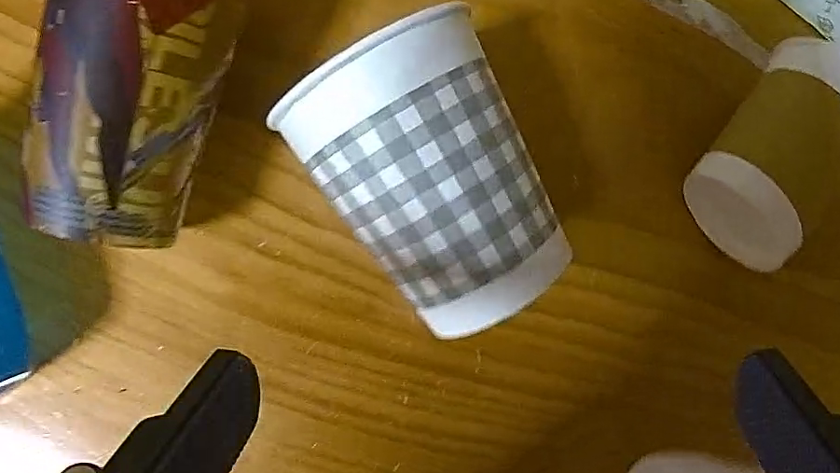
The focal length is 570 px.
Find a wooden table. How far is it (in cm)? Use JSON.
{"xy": [398, 454], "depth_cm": 18.9}
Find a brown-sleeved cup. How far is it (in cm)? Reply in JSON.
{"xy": [799, 156], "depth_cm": 19.0}
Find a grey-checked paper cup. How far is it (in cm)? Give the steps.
Position in the image: (435, 174)
Endpoints: (354, 44), (516, 313)
Size in pixels = √((516 - 354)² + (313 - 44)²) = 314 px
Actual size ≈ 8.4 cm
Distance from the camera = focal length · actual size / size in pixels = 570 · 8.4 / 314 = 15.2 cm
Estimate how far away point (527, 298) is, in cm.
15.8
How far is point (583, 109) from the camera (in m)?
0.23
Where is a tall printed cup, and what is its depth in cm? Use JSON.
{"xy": [137, 72], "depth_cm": 12.7}
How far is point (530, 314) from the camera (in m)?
0.21
